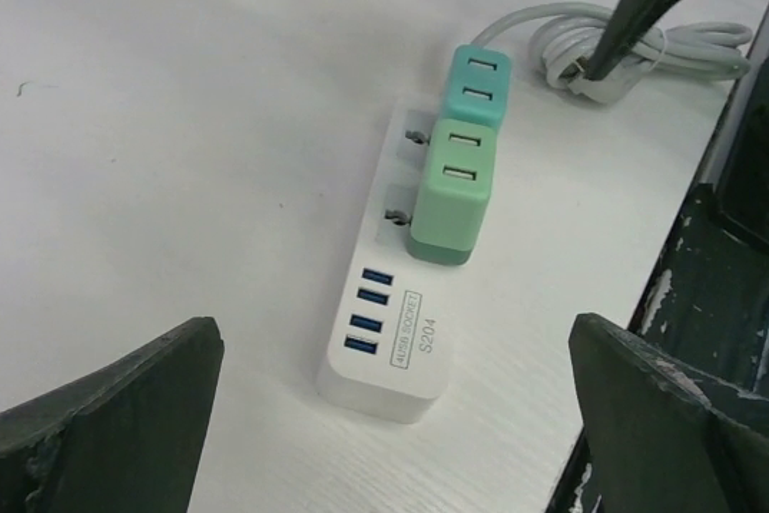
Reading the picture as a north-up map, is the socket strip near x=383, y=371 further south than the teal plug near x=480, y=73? Yes.
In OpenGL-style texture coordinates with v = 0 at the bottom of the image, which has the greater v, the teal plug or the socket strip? The teal plug.
